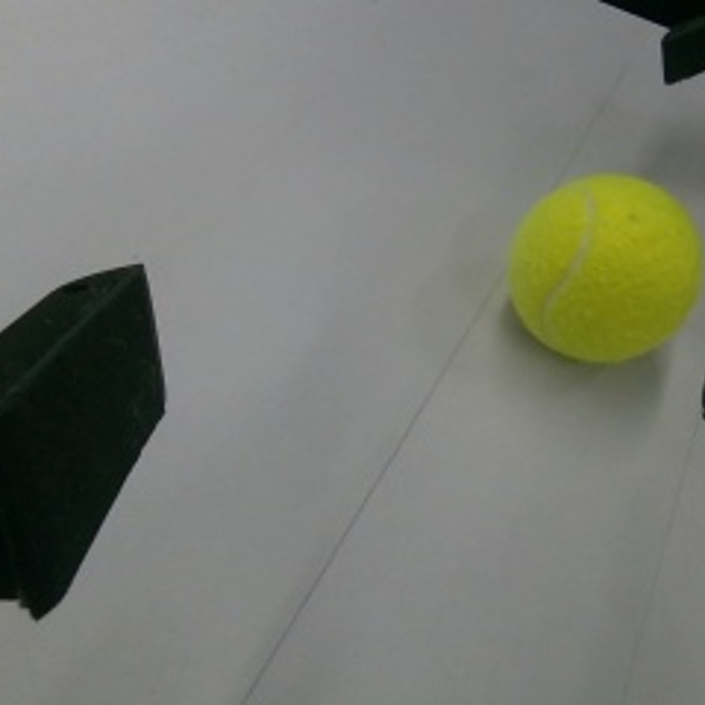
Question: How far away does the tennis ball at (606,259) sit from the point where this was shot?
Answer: 199 millimetres.

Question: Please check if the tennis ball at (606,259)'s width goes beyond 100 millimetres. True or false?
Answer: False.

